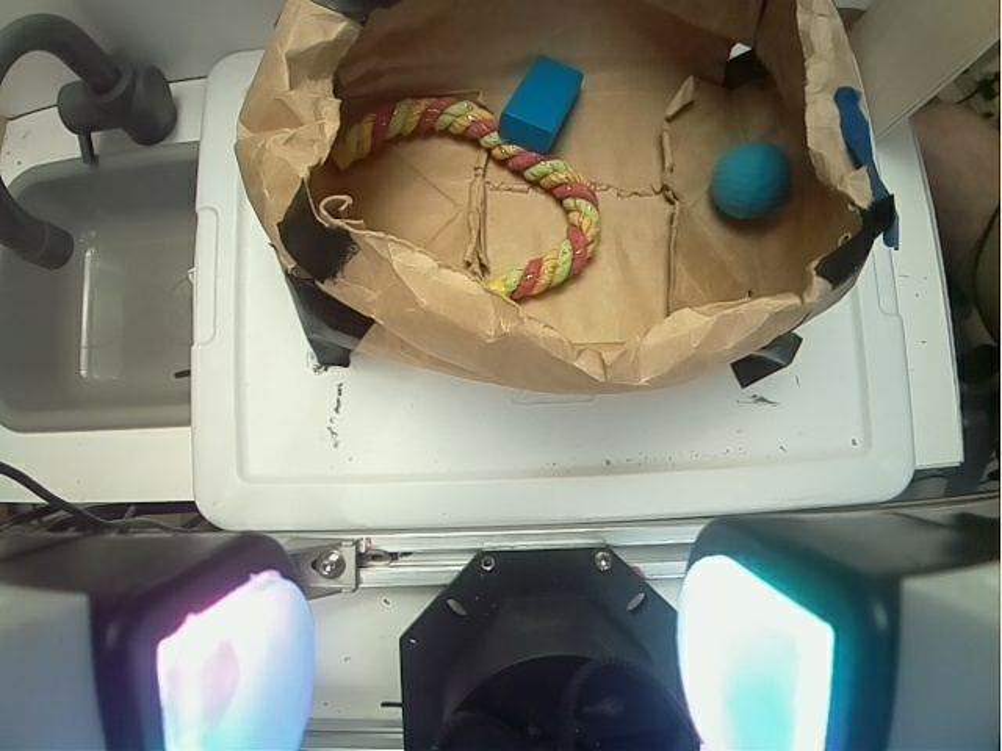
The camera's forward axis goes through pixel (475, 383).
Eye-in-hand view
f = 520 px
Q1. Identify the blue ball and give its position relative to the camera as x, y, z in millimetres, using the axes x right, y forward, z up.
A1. (141, 258, 103)

